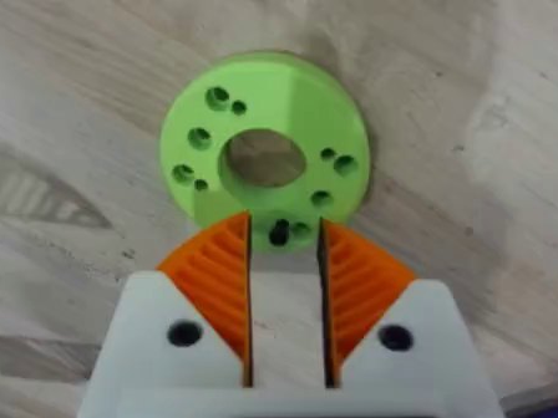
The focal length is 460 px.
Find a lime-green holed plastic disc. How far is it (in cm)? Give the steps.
Position in the image: (264, 91)
Endpoints: (182, 207), (349, 96)
Apparent size = √((349 − 182)² + (207 − 96)²) = 201 px
Real size ≈ 8.9 cm
Depth = focal length × real size ÷ apparent size = 460 × 8.9 ÷ 201 = 20.4 cm
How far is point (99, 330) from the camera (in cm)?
28.4
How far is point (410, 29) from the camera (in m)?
0.174
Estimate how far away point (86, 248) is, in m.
0.248
